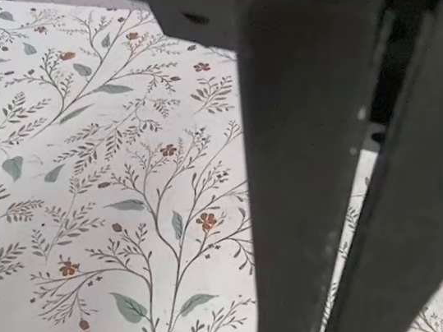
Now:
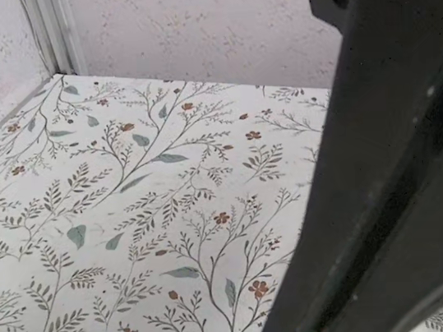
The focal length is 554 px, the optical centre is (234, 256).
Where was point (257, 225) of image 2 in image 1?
[205, 157]
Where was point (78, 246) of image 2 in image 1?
[14, 178]
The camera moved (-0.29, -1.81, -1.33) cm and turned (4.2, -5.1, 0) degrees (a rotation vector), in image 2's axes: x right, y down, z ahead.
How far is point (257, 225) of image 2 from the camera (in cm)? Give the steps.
Same point in image 1: (205, 157)
Lens distortion: small, but non-square pixels can throw off triangulation
Estimated depth ≈ 48.5 cm
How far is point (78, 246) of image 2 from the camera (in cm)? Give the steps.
Same point in image 1: (14, 178)
Lens distortion: small, but non-square pixels can throw off triangulation
Estimated depth ≈ 49.6 cm
